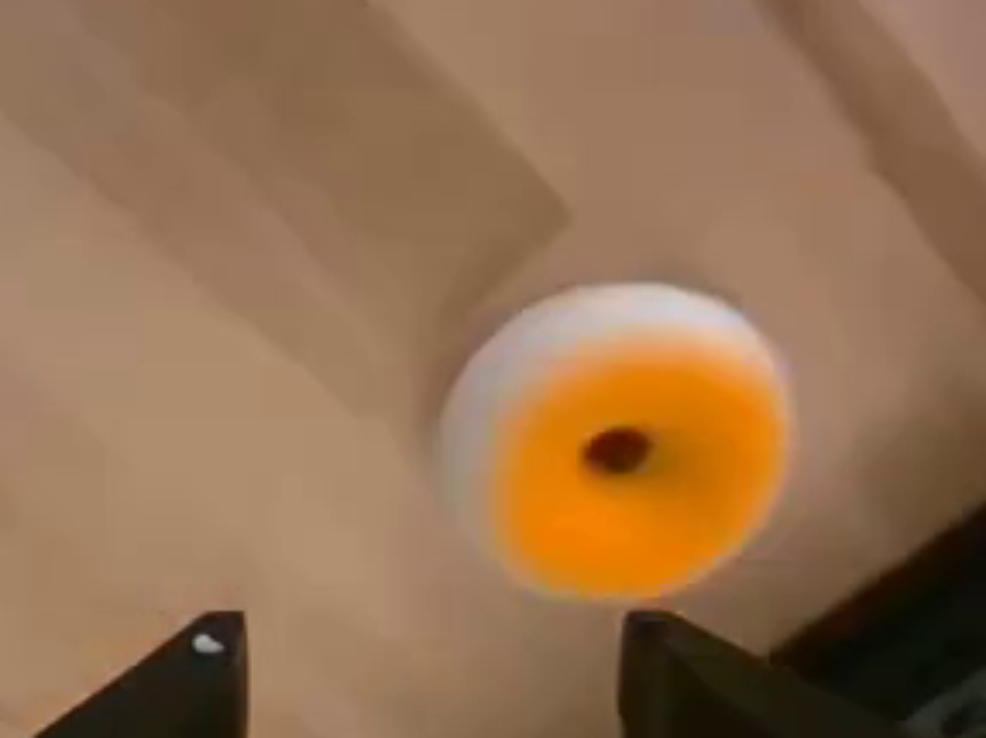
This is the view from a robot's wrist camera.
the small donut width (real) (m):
0.048
